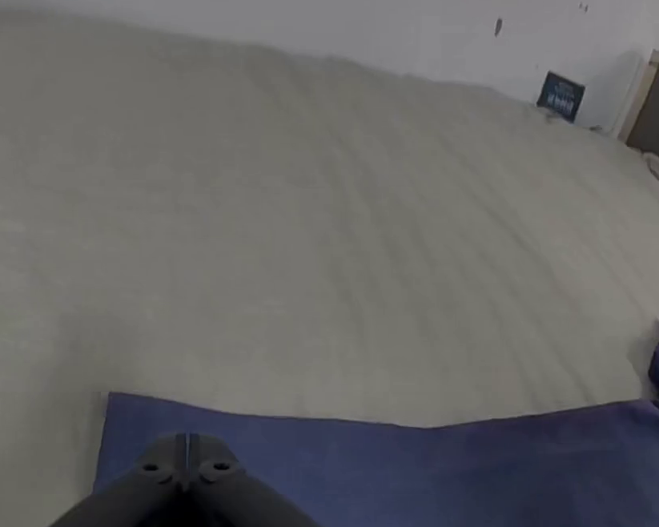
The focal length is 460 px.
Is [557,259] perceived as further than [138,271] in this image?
Yes

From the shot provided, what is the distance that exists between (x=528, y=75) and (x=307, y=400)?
1.24m

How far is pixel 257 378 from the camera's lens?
0.789 ft

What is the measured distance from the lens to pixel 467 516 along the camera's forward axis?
0.706 feet

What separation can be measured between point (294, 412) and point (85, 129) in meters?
0.32

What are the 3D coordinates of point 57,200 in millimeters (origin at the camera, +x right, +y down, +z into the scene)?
(-194, -45, 283)

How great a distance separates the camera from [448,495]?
0.731ft

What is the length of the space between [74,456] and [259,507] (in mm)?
139

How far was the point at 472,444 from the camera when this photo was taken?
0.840 feet

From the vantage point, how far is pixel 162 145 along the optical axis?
39.0 cm

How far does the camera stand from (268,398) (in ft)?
0.77

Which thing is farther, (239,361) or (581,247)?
(581,247)

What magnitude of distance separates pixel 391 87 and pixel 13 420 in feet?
2.68

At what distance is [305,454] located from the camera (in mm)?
215

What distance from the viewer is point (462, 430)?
26.2 centimetres

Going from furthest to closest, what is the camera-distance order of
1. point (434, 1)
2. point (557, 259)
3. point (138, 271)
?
point (434, 1), point (557, 259), point (138, 271)

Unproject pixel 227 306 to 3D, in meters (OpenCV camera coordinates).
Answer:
(-0.061, 0.026, 0.271)

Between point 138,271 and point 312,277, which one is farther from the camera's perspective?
point 312,277

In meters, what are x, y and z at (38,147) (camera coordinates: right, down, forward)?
(-0.245, -0.101, 0.323)

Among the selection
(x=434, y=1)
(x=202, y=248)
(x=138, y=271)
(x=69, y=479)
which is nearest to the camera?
(x=69, y=479)

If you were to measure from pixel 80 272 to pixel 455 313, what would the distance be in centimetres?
26.7

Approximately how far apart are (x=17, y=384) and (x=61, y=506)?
0.219 feet

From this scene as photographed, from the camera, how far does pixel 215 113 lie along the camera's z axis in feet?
1.59
